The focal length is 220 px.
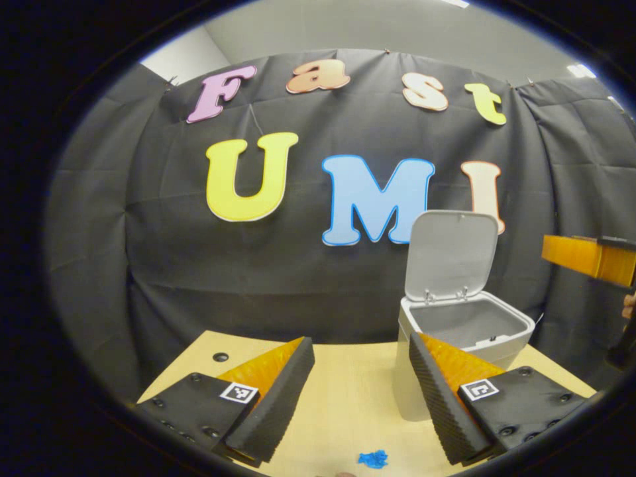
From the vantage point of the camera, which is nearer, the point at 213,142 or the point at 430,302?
the point at 430,302

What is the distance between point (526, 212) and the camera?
0.605 metres

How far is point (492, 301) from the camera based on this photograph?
0.347 m

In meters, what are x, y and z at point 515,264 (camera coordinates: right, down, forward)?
(0.865, 0.130, 0.632)

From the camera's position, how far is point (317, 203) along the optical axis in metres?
0.736

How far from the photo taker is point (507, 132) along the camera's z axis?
23.98 inches

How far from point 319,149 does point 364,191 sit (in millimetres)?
246

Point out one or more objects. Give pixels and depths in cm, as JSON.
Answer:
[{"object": "wooden desk", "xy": [346, 397], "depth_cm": 40.2}]

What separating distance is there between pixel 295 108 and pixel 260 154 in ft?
0.868

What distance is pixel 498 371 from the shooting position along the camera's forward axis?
0.177ft

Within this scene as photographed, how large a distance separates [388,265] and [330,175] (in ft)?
1.388

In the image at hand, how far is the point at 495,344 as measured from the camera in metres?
0.205

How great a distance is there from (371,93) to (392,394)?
48.02 inches

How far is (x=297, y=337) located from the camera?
0.768 metres

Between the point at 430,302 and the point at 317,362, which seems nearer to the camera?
the point at 430,302

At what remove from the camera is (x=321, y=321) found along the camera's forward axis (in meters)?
0.757

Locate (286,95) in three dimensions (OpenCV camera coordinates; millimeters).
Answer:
(-173, -696, 723)

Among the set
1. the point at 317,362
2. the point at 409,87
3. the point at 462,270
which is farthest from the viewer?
the point at 409,87
